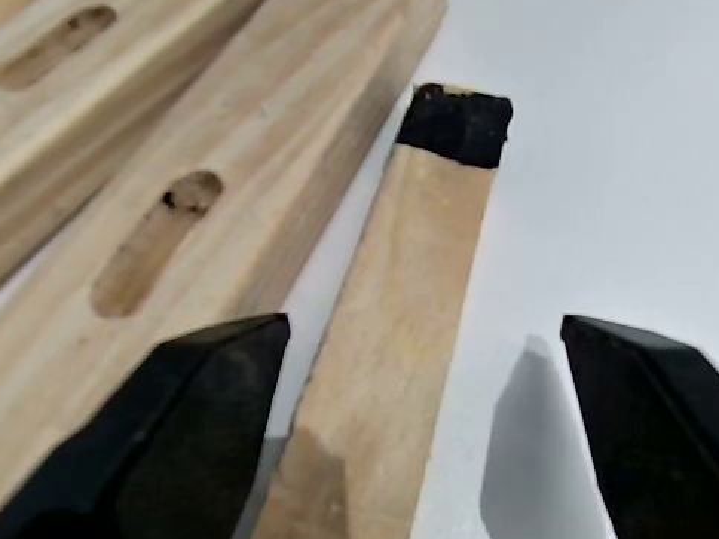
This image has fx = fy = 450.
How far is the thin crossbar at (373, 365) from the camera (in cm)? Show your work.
Real span: about 2.6 cm
Opposite edges: (317, 352), (445, 382)
Apparent span = sqrt((445 - 317)^2 + (382 - 352)^2) = 131 px
Depth = focal length * real span / apparent span = 450 * 2.6 / 131 = 8.9 cm
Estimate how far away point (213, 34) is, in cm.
12.9
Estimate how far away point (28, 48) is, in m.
0.117
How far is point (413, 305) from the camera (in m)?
0.097
